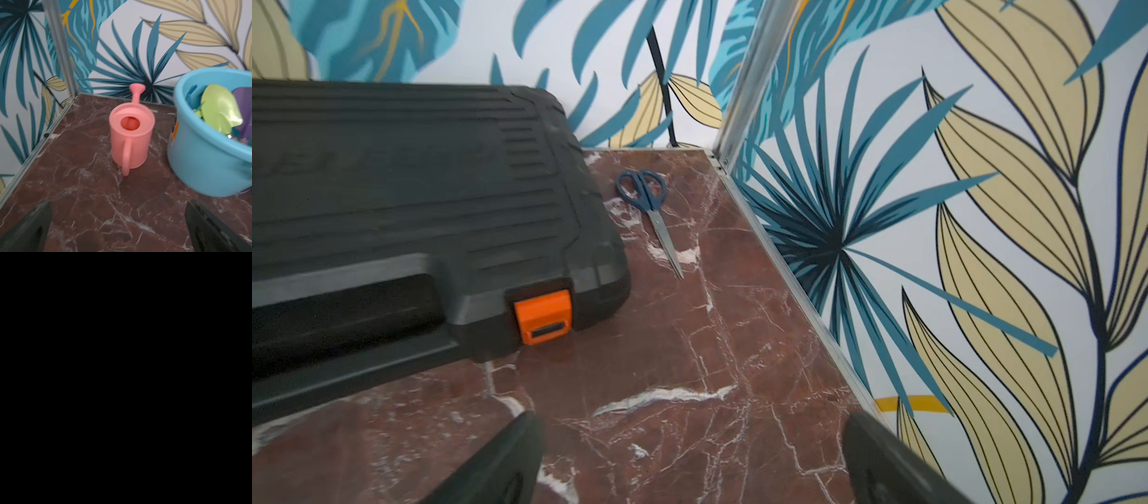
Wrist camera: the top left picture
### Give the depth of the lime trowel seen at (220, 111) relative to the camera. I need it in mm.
Around 302 millimetres.

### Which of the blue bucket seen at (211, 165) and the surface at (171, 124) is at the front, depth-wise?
The blue bucket seen at (211, 165).

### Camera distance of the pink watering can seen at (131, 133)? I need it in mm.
Around 269 millimetres.

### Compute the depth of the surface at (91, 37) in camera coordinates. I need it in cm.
Around 44.4 centimetres.

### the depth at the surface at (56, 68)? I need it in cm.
Around 48.2 centimetres.

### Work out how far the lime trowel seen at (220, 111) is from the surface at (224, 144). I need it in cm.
Around 15.0 centimetres.

